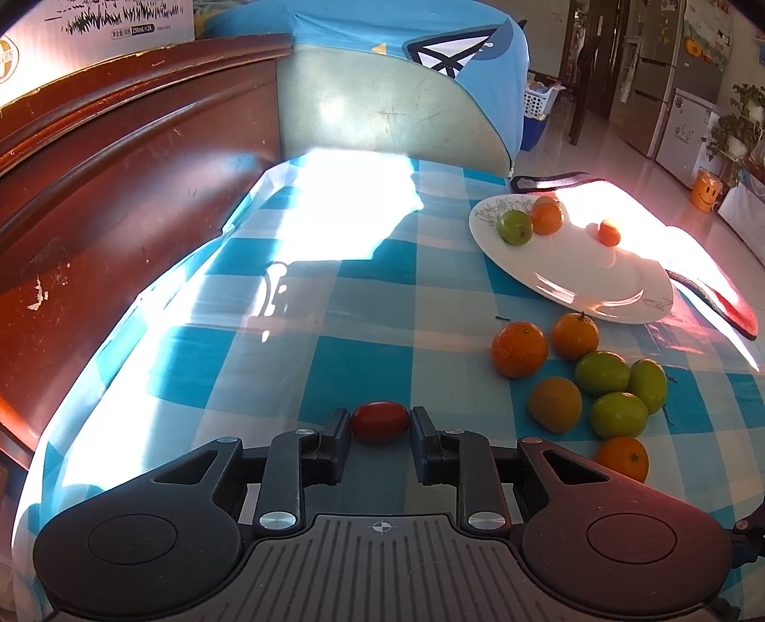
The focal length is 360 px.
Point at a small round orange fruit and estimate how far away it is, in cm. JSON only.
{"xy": [519, 346], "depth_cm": 18.3}
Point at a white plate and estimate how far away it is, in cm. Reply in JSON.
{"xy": [620, 286], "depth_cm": 25.6}
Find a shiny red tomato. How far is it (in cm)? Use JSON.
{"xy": [376, 422], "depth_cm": 15.0}
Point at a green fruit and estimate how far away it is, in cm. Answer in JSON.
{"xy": [617, 413], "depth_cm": 15.3}
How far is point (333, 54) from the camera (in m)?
0.335
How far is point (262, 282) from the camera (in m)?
0.246
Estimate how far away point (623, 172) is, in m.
1.658
